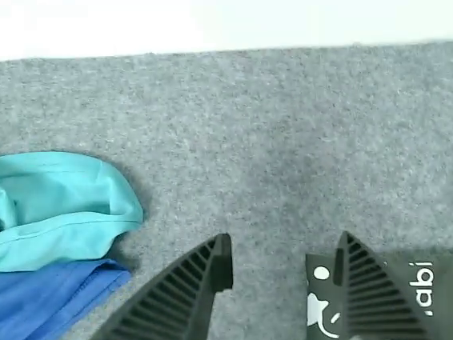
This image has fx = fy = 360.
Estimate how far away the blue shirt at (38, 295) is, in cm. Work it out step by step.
Physical span ≈ 5.4 cm
Edges: (19, 272), (67, 328)
Span in the image = √((67 − 19)² + (328 − 272)²) = 74 px
Distance = focal length × physical span / span in the image = 360 × 5.4 / 74 = 26.3 cm
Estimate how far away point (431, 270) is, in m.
0.30
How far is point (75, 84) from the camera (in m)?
0.34
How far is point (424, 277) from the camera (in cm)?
29.6
